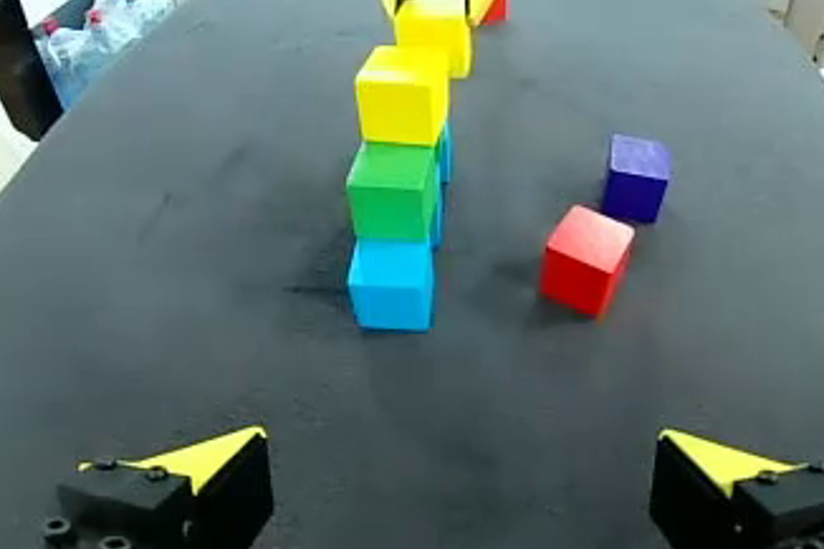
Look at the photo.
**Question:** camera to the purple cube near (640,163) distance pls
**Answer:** 25.0 cm

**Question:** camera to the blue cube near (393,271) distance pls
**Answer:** 20.5 cm

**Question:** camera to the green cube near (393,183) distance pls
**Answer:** 19.8 cm

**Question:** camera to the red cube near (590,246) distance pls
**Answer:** 21.4 cm

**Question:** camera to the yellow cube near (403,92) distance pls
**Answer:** 19.2 cm

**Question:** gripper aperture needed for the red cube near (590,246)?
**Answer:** 3.3 cm

